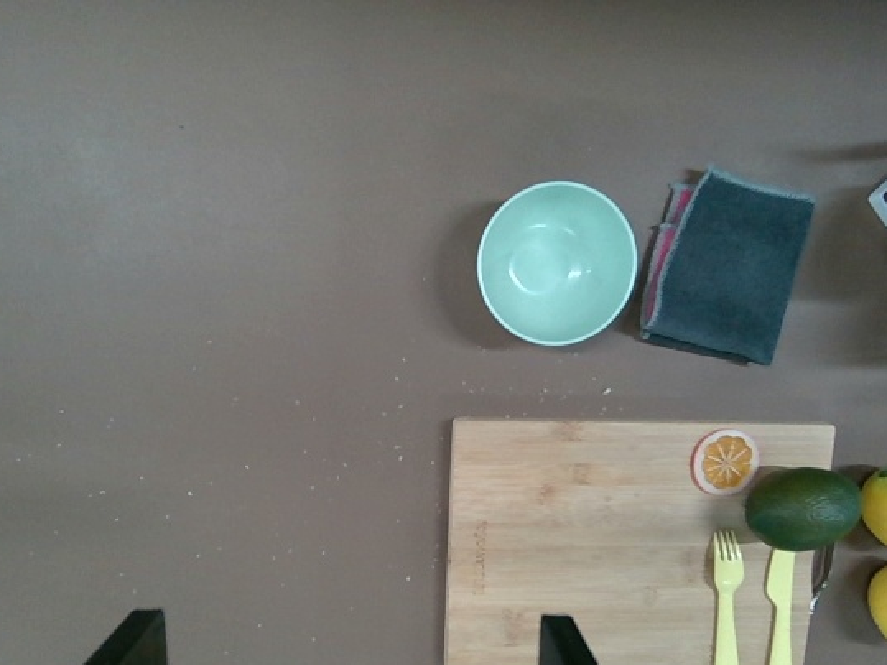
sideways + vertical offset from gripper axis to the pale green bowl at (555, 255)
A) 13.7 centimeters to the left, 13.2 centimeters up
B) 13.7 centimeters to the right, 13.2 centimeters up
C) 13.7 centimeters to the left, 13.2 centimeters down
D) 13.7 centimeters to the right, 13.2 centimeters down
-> B
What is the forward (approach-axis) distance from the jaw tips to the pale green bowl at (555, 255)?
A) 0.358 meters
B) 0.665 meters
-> A
